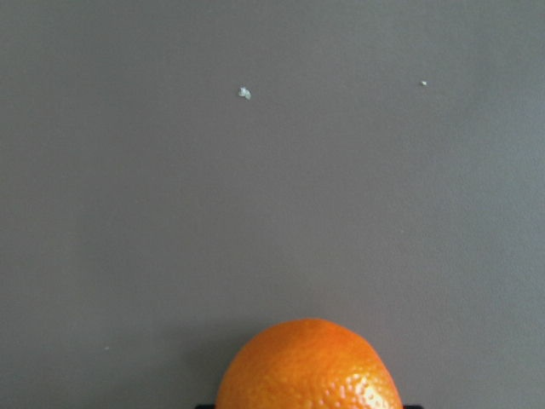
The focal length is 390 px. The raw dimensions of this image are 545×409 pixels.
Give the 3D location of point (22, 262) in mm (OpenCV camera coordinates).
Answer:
(-121, 29, 190)

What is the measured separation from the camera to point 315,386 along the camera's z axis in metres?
0.13

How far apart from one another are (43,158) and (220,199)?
0.293ft

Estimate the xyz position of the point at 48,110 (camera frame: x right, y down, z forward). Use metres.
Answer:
(-0.110, -0.045, 0.192)

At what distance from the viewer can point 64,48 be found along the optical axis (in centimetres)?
19.3

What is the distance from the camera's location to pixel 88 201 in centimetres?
19.0

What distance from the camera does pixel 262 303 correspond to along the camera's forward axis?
0.18 meters

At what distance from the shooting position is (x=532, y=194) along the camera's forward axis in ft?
0.60

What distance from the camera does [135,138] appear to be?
190 millimetres

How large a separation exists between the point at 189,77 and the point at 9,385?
0.17m

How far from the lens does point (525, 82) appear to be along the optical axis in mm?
184

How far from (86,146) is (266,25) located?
10.5cm

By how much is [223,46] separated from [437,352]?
176 mm

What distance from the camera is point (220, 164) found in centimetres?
18.8

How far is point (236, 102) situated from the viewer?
189 mm

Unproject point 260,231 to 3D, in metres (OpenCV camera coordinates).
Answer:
(-0.006, 0.013, 0.186)
